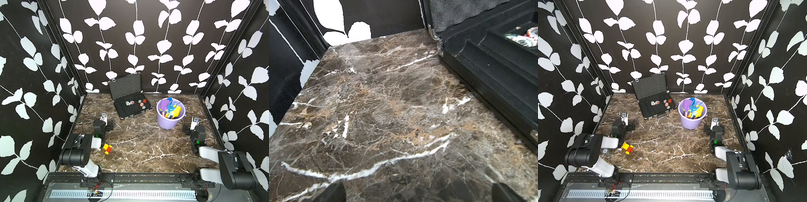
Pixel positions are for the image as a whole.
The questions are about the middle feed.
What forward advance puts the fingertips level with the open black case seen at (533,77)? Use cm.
About 12.8 centimeters, forward only.
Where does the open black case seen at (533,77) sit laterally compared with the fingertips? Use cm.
15.1 centimeters right or so.
